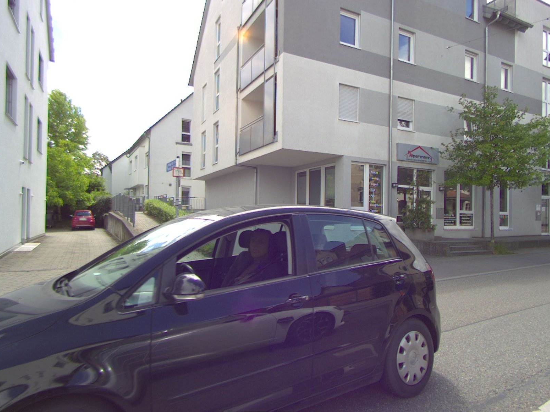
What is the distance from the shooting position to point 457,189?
55.8ft

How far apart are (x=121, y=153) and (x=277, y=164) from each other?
111ft

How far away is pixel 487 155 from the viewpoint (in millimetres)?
14212

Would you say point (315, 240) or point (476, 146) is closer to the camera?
point (315, 240)

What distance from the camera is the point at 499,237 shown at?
16.2 metres

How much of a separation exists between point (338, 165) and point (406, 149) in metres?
3.50

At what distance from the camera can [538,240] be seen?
17141 millimetres

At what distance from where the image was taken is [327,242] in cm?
264

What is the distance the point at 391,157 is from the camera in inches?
580

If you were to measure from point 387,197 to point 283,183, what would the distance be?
195 inches

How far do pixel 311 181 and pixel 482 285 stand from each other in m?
10.6

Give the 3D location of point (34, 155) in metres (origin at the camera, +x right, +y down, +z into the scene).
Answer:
(-11.81, -2.37, 16.01)

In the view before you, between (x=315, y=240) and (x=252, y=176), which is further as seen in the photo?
(x=252, y=176)

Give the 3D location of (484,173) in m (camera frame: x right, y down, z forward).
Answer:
(8.47, -1.27, 14.22)

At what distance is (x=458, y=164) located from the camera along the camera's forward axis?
14.7 m

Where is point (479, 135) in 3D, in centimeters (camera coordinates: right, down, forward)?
(843, -282, 1452)

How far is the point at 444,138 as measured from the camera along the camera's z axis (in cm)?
1636

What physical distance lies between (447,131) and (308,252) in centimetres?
1593

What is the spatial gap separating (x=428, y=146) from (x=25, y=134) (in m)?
17.9

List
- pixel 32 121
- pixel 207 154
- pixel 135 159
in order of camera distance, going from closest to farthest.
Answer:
1. pixel 32 121
2. pixel 207 154
3. pixel 135 159

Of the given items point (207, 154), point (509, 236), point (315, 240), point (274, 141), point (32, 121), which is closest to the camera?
point (315, 240)

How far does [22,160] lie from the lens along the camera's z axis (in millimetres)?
13163
